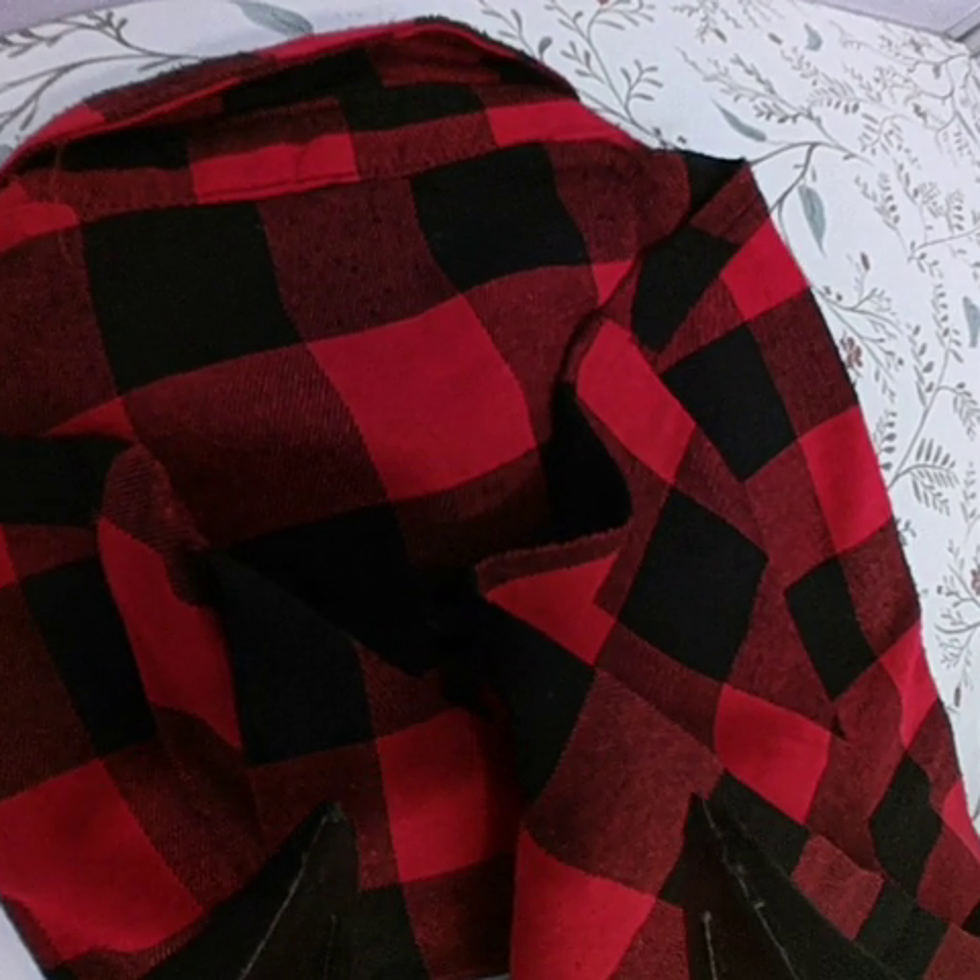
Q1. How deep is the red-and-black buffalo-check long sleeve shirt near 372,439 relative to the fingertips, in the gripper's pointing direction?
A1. The red-and-black buffalo-check long sleeve shirt near 372,439: 6.1cm.

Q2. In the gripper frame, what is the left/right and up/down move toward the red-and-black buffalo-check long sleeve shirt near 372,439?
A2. It's 2.9cm to the left and 3.7cm up in the gripper's frame.

